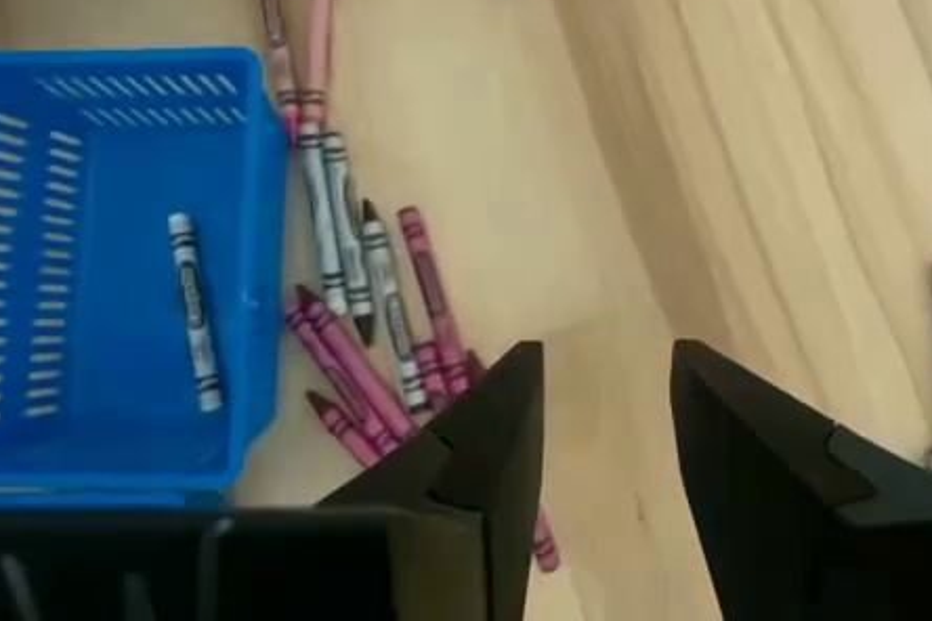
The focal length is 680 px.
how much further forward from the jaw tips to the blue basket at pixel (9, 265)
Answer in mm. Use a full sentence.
Projected onto the approach axis, the distance from the fingertips to the blue basket at pixel (9, 265) comes to 145 mm.
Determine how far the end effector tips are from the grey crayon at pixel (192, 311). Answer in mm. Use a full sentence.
Right now, the grey crayon at pixel (192, 311) is 230 mm from the gripper tips.
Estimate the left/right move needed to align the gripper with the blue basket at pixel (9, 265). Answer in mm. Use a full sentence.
The sideways correction needed to align the end effector with the blue basket at pixel (9, 265) is 218 mm left.
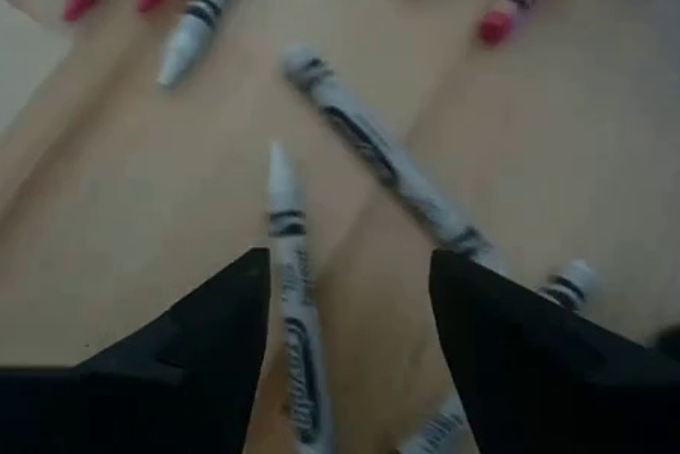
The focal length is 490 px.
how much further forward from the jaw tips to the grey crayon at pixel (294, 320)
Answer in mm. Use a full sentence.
Projected onto the approach axis, the distance from the fingertips to the grey crayon at pixel (294, 320) comes to 8 mm.
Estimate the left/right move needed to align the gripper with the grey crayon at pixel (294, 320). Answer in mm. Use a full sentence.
The sideways correction needed to align the end effector with the grey crayon at pixel (294, 320) is 14 mm left.
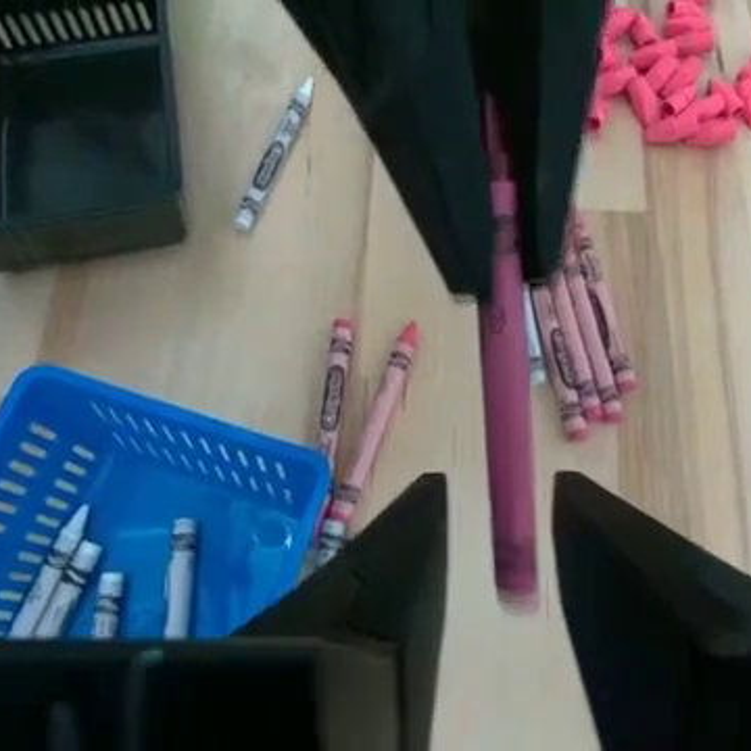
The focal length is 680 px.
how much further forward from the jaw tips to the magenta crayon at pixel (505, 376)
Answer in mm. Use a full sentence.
Projected onto the approach axis, the distance from the fingertips to the magenta crayon at pixel (505, 376) comes to 15 mm.
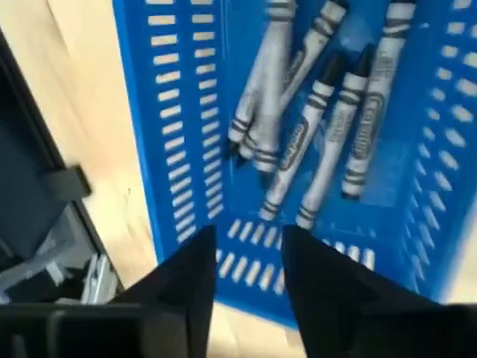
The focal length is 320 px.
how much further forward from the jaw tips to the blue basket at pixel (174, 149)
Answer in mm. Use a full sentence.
Projected onto the approach axis, the distance from the fingertips to the blue basket at pixel (174, 149) comes to 42 mm.
